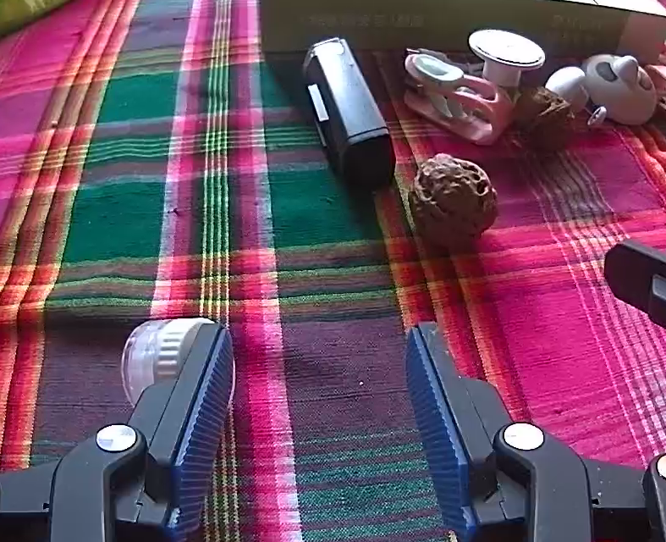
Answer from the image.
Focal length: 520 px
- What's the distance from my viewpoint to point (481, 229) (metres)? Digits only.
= 0.166
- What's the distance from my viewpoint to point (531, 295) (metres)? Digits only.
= 0.164
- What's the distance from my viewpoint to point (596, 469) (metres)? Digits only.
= 0.076
